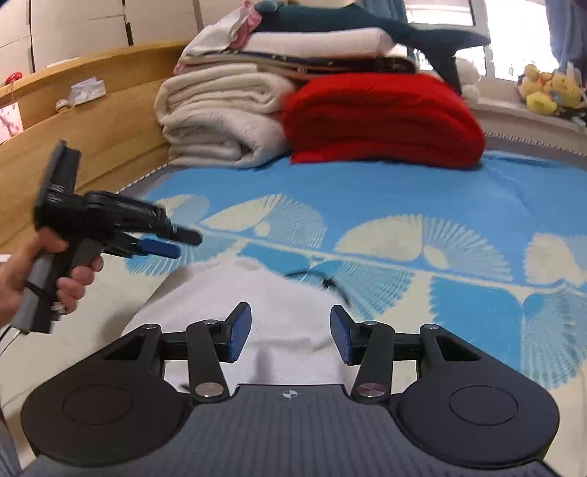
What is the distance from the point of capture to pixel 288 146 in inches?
34.51

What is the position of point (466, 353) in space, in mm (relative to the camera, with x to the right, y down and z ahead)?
(56, 34, 69)

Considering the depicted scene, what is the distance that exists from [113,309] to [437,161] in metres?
0.808

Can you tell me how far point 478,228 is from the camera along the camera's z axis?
15.63 inches

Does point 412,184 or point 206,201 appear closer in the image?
point 412,184

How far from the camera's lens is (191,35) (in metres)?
1.184

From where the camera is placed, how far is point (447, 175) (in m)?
0.594

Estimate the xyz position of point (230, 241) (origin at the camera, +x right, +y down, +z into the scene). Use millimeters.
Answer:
(-104, -6, 493)

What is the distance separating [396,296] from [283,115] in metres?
0.645

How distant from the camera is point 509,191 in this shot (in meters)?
0.479

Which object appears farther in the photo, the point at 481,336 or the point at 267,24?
the point at 267,24

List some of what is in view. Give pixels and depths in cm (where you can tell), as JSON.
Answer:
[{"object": "thin black cord", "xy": [326, 280]}, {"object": "smooth bedspread", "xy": [403, 206], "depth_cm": 50.0}, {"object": "cream folded quilt", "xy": [220, 120], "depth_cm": 82.4}, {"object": "dark teal plush shark", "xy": [366, 25], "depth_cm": 65.7}, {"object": "thick red folded blanket", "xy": [380, 118], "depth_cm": 62.9}]

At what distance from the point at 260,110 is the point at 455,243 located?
0.711 metres

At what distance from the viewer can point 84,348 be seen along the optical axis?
309 mm

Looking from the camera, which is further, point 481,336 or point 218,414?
point 481,336

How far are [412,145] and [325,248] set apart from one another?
44.1 centimetres

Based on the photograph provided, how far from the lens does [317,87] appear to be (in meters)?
0.687

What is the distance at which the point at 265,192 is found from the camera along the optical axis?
0.666 m
